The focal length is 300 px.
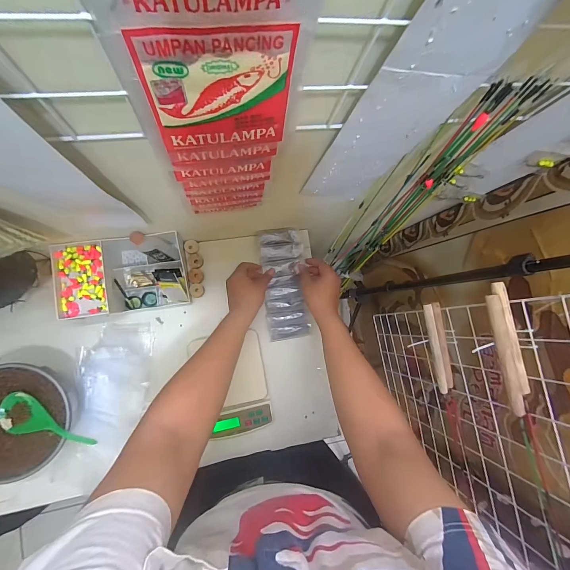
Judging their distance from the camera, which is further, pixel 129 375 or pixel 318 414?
pixel 318 414

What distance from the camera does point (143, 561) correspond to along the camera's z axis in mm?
240

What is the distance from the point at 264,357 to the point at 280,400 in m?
0.11

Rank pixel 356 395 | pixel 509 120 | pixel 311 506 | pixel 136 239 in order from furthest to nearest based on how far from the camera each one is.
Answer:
pixel 136 239 > pixel 356 395 > pixel 311 506 > pixel 509 120

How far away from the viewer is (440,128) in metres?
0.32

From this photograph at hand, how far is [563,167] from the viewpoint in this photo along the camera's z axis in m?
0.49

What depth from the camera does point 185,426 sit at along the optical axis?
372mm

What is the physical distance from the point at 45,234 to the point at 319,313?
478 mm

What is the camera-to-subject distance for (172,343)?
26.37 inches

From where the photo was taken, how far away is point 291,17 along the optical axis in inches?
6.81

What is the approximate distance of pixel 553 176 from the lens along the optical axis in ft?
1.66

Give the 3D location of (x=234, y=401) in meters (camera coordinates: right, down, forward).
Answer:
(-0.105, 0.244, 0.635)

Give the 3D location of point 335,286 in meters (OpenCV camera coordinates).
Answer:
(0.105, 0.003, 0.626)

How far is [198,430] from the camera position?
0.39 m

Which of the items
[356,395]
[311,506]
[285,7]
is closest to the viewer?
[285,7]

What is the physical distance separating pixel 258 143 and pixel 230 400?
523 millimetres

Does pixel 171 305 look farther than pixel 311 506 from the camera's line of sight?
Yes

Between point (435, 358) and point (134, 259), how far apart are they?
68.6cm

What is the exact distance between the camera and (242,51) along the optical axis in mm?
187

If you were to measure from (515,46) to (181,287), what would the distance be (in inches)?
23.32

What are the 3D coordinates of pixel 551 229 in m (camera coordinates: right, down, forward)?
(0.463, -0.097, 0.525)

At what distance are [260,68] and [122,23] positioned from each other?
0.08 m

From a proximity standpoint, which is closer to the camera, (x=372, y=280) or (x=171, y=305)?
(x=171, y=305)
